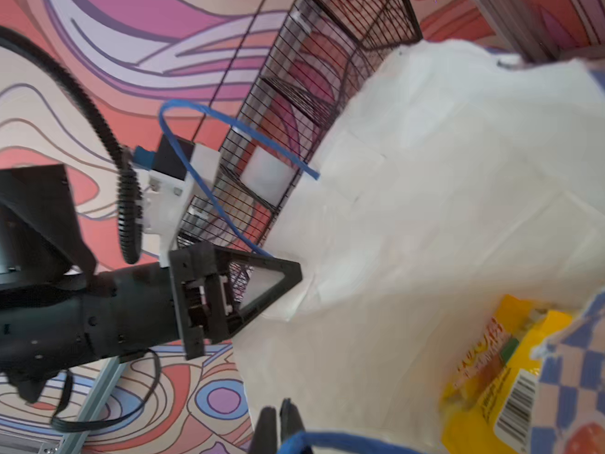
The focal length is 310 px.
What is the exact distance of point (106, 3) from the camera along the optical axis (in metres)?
0.38

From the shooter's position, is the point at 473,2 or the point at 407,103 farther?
the point at 473,2

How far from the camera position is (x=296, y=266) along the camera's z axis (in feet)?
0.84

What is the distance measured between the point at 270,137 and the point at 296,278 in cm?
27.9

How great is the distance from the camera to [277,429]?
0.257ft

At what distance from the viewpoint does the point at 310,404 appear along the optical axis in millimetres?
248

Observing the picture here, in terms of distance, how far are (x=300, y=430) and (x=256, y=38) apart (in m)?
0.48

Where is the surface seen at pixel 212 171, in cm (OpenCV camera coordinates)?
(-6.9, -3.8, 23.0)

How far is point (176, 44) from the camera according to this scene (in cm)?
41.8

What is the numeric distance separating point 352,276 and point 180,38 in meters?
0.38

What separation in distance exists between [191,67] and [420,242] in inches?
14.73

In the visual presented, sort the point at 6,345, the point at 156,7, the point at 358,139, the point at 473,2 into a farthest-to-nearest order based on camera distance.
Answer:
the point at 473,2, the point at 156,7, the point at 358,139, the point at 6,345

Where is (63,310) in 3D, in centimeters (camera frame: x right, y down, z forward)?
(-14.8, 4.8, 17.6)

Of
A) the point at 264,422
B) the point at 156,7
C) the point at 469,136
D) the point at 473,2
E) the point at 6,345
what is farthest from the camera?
the point at 473,2

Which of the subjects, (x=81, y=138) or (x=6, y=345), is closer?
(x=6, y=345)

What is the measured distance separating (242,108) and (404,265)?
30.3 cm

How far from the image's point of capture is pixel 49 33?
369 millimetres

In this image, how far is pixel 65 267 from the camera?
6.89 inches

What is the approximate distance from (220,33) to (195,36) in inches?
1.33

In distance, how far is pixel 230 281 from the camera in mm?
226

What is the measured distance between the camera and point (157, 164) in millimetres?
215

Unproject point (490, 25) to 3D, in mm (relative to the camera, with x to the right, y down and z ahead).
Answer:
(302, -305, 555)

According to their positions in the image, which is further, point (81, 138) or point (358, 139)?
point (81, 138)
